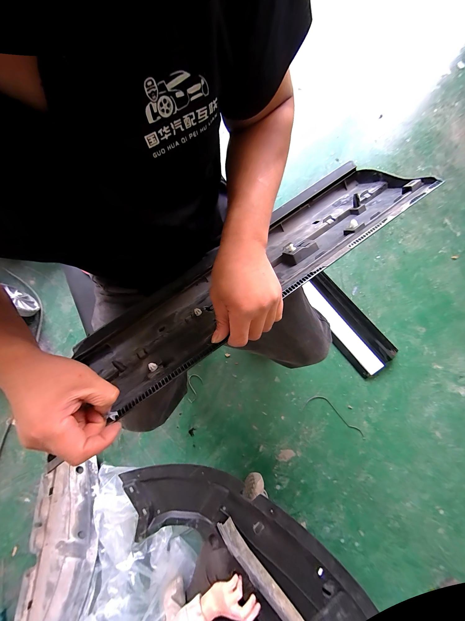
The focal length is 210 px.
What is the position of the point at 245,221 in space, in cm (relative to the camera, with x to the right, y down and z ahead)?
(1.6, -11.2, 25.9)

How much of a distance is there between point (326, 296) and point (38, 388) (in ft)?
3.364

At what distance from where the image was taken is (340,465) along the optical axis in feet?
3.021

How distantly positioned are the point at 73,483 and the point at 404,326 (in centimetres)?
173.1

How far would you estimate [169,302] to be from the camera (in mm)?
406

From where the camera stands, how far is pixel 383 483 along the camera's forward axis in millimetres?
902

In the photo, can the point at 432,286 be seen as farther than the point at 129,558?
Yes

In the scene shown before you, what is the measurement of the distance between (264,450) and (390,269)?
107.6 cm

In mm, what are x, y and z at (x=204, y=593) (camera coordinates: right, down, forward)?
(-84, 852, 621)

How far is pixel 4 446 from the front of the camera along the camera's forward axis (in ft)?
3.083

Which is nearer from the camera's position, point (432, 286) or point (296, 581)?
point (296, 581)

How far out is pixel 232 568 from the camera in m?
0.651

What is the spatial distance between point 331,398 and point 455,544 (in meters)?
0.738

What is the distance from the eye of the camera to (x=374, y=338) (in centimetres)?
96.5

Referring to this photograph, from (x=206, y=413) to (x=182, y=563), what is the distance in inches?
22.71

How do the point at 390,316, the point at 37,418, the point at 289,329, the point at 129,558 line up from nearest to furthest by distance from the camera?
the point at 37,418, the point at 289,329, the point at 129,558, the point at 390,316

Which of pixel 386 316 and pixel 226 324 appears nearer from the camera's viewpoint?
pixel 226 324

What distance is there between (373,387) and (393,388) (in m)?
0.087

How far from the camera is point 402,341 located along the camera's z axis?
1022 millimetres

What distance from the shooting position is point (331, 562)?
0.641 meters

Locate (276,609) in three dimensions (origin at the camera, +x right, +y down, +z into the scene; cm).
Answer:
(13.2, 90.1, 62.2)

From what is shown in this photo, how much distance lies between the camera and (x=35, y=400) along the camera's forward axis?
0.696 ft

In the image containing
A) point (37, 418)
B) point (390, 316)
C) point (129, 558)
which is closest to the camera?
point (37, 418)
